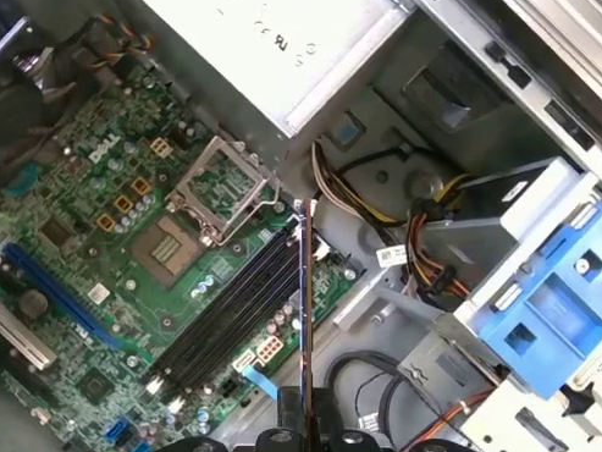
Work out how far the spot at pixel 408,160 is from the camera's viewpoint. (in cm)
Depth: 37.5 centimetres.
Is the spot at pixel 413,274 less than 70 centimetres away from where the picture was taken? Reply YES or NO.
YES.
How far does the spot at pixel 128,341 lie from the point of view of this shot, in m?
Close to 0.346 metres.
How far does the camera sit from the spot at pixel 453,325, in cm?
Estimated at 23.5 centimetres.
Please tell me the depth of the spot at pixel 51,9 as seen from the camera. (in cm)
Looks like 25.2 centimetres.
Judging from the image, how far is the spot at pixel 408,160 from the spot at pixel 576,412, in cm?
About 21.1 centimetres apart.
